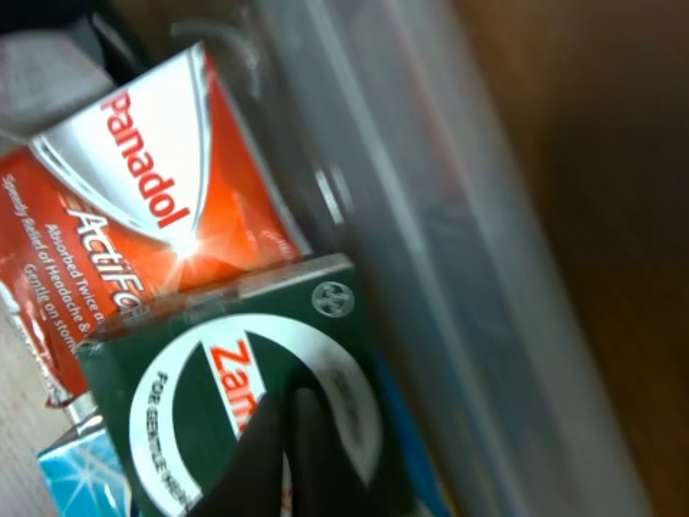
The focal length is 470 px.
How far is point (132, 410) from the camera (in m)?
0.10
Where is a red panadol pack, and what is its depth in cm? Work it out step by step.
Location: (127, 213)
Edges: (4, 296), (254, 152)
Span in the image = sqrt((254 - 4)**2 + (296 - 152)**2) = 289 px
Actual span ~ 7.3 cm
Depth = focal length * actual span / span in the image = 470 * 7.3 / 289 = 11.9 cm
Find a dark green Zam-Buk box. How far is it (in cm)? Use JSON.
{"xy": [184, 365], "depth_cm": 9.6}
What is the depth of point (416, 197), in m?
0.16
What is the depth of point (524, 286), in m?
0.16
